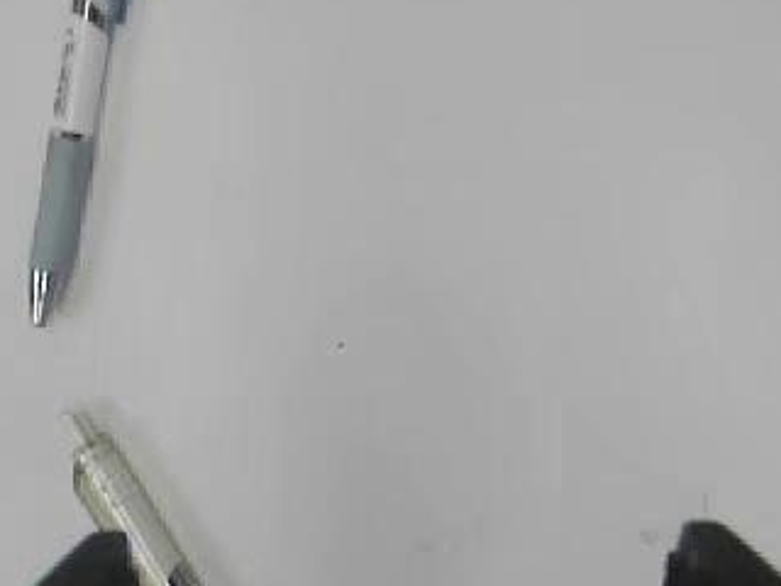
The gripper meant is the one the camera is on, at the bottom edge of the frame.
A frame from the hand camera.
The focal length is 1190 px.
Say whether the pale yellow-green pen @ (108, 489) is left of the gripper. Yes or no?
Yes

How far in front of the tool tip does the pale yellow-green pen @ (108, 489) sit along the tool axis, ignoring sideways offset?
18.6 cm

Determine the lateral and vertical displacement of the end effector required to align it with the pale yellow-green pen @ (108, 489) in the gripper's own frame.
Left 7.8 cm, down 11.0 cm

